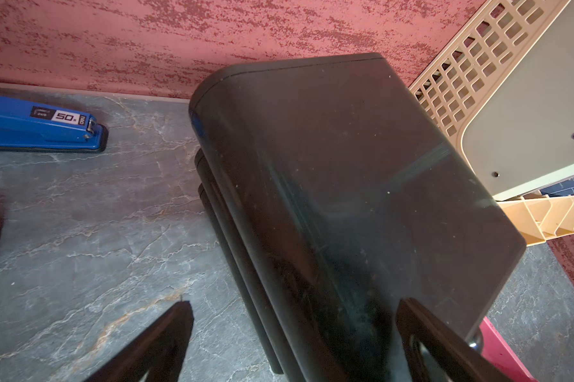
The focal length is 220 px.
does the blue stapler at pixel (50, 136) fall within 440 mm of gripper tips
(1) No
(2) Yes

(2)

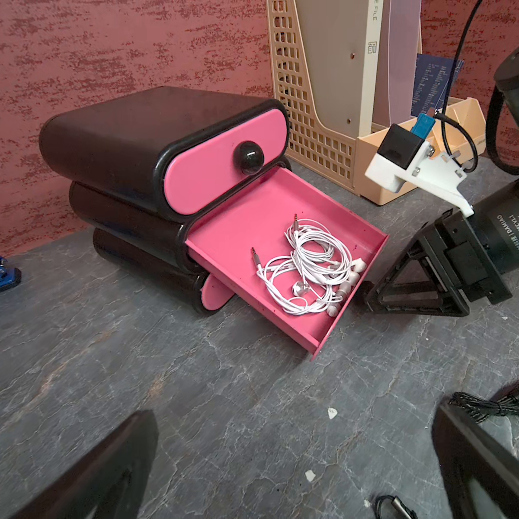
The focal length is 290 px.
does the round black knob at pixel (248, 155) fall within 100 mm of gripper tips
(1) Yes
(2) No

(2)

